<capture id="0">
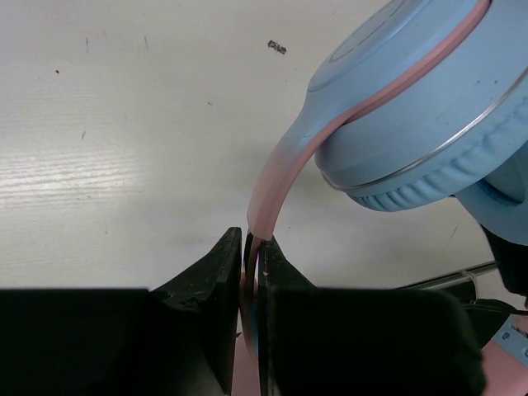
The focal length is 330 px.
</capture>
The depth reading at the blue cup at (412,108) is 4 inches.
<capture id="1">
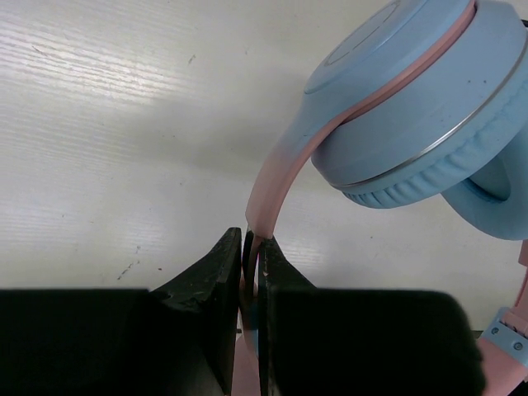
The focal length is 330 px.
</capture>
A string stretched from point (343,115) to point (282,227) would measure 10 inches.
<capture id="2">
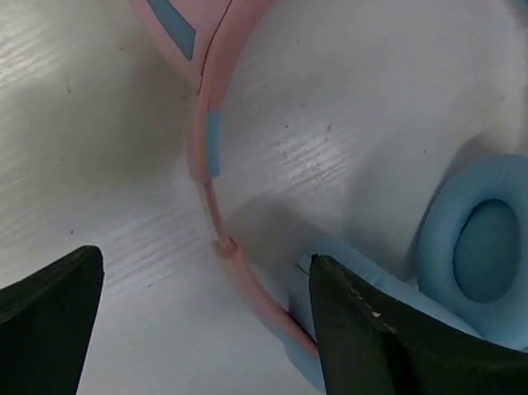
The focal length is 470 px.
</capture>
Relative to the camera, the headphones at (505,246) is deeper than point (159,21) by 2 inches.
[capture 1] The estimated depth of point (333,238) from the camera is 15 inches.
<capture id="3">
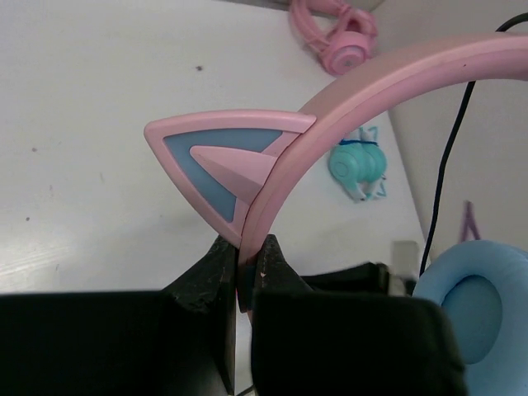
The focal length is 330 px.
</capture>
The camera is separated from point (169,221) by 20 inches.
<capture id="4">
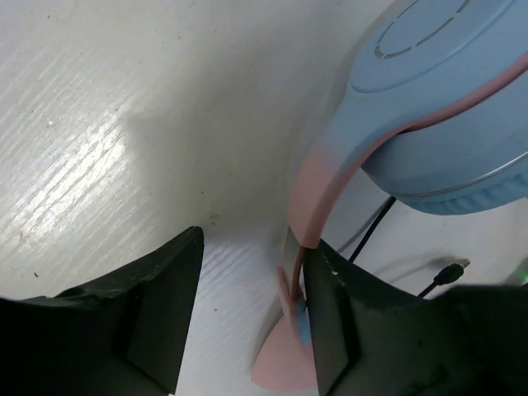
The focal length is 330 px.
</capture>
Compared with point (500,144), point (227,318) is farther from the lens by 3 inches.
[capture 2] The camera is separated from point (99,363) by 8 inches.
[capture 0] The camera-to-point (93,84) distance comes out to 14 inches.
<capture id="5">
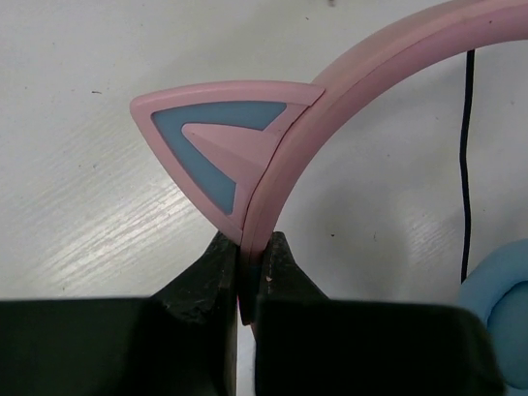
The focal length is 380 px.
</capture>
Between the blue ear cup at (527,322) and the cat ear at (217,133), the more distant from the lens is the blue ear cup.
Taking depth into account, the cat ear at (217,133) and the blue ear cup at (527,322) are 6 inches apart.
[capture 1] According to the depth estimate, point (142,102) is 11 inches from the camera.
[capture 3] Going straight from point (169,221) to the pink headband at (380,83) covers 18 inches.
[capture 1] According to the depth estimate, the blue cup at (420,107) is 4 inches from the camera.
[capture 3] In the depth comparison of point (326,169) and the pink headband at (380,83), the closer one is the pink headband at (380,83).
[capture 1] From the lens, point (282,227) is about 14 inches away.
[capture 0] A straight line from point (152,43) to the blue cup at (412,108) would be 15 inches long.
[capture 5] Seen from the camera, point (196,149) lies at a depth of 4 inches.
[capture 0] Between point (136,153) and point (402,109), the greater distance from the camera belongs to point (136,153).
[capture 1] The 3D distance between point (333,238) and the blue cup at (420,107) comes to 12 inches.
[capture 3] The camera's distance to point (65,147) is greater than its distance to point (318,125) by 13 inches.
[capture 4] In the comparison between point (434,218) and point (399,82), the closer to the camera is point (399,82).
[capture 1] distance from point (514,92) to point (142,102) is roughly 10 inches
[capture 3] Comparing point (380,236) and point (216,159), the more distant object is point (380,236).
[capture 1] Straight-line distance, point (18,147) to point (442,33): 12 inches.
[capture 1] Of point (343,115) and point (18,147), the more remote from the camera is point (18,147).
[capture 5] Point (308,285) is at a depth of 4 inches.
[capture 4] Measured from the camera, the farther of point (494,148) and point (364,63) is point (364,63).
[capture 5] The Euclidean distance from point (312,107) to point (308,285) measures 2 inches.
